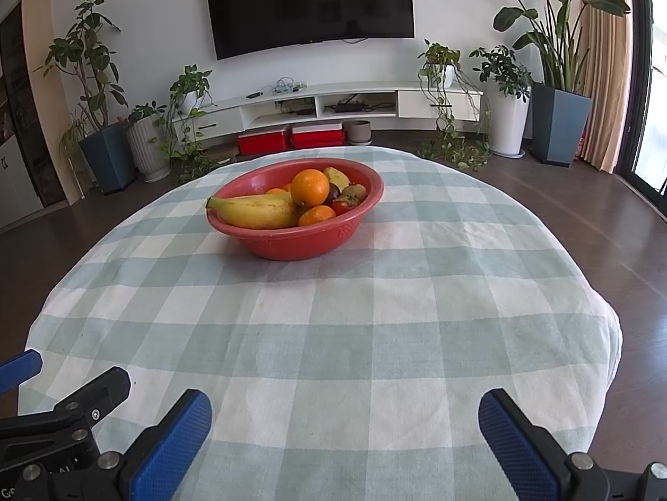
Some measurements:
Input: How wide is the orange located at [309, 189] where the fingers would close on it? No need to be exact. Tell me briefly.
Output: Something like 38 mm.
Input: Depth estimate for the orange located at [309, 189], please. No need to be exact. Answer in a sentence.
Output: I'd say 298 mm.
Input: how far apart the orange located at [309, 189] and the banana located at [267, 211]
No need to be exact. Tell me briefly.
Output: Roughly 45 mm.
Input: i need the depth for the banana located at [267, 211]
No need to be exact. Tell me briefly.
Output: Estimated at 293 mm.
